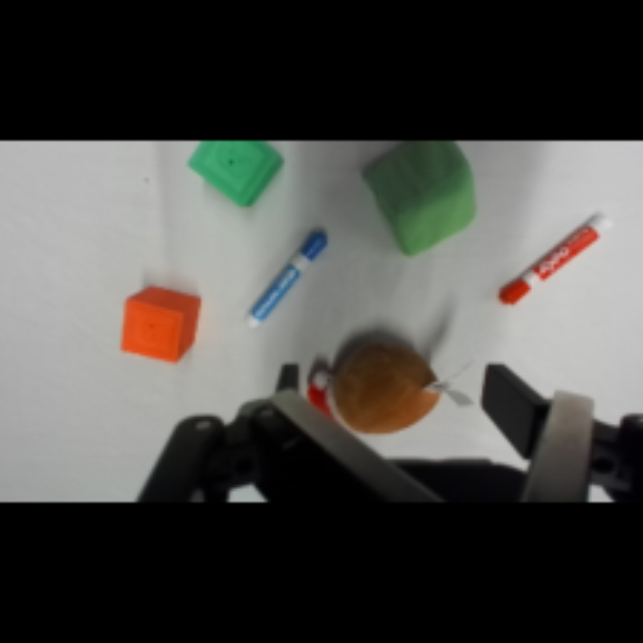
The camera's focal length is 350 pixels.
<question>Give your best guess for how wide the potato at <383, 380> is.</question>
<answer>10.1 cm.</answer>
<question>Find the depth of the blue marker at <288, 277>.</question>
<answer>35.5 cm.</answer>
<question>What's the z-distance of the potato at <383, 380> from the camera?</question>
<answer>33.2 cm.</answer>
<question>From where this photo was taken, how far away is the smaller green block at <236, 170>?</question>
<answer>29.6 cm.</answer>
<question>Estimate the distance from the camera to the larger green block at <417, 196>.</question>
<answer>31.8 cm.</answer>
